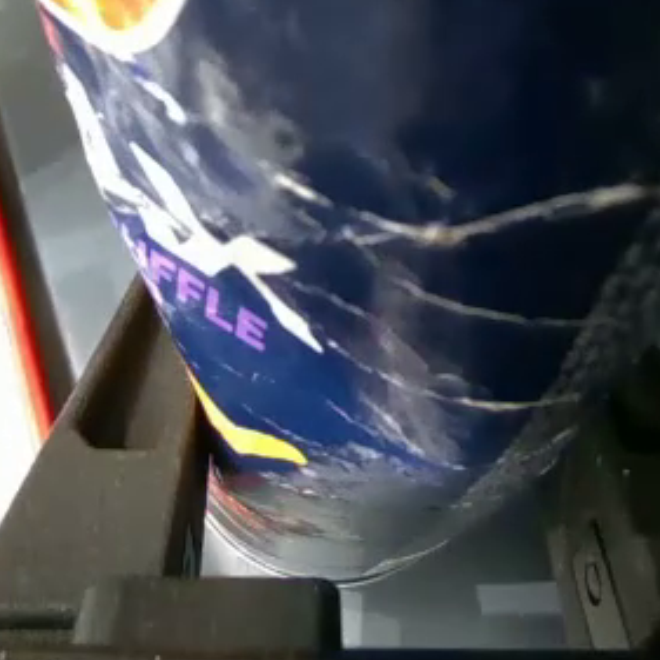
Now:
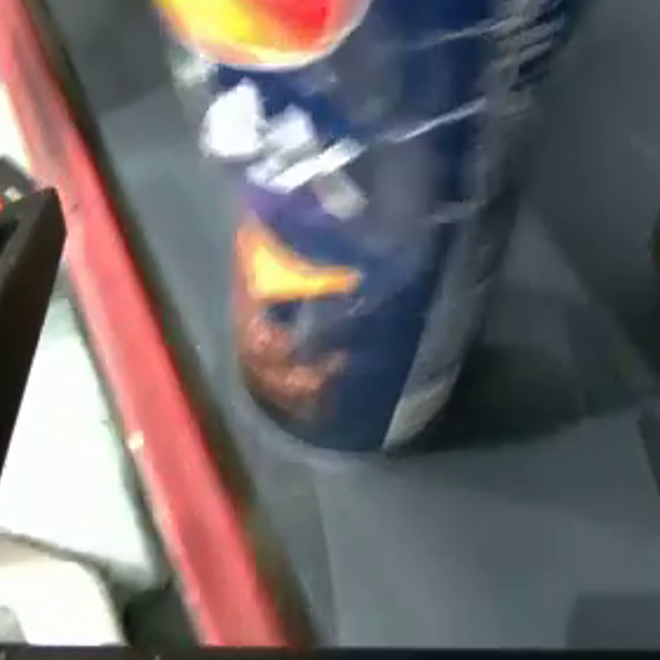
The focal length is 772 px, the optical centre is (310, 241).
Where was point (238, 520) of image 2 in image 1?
out of view
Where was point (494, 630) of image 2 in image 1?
out of view
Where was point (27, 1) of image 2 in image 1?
out of view
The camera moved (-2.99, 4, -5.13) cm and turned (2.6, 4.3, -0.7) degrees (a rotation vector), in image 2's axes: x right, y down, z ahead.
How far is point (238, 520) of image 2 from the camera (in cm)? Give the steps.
Match in image 1: out of view, so can't triangulate
Estimated depth ~ 21.1 cm
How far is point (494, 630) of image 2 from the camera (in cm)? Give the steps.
Match in image 1: out of view, so can't triangulate
Estimated depth ~ 19.6 cm
